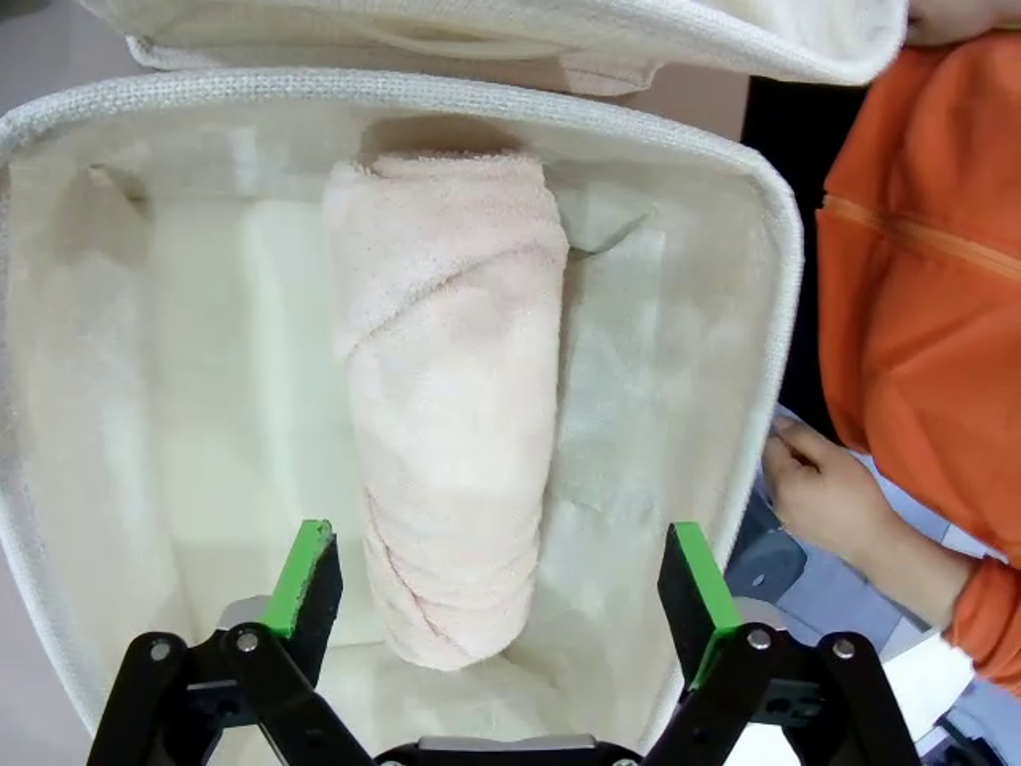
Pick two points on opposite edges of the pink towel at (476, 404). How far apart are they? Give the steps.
Actual size ≈ 6.8 cm
Opposite edges: (353, 417), (558, 397)
Apparent size = √((558 - 353)² + (417 - 397)²) = 206 px
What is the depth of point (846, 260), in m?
0.362
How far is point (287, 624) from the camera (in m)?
0.098
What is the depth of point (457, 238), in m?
0.146
